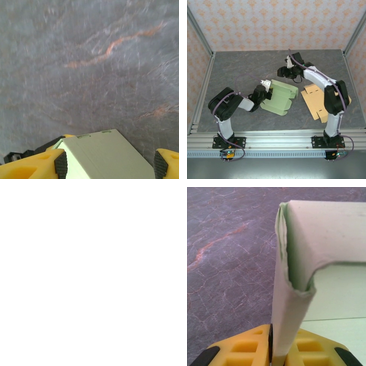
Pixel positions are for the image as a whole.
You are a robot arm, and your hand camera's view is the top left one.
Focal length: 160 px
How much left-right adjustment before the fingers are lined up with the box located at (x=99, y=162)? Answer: 0.9 cm left
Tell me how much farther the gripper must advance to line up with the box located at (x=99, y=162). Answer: 3.5 cm
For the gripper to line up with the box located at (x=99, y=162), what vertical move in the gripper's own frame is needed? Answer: 4.6 cm down
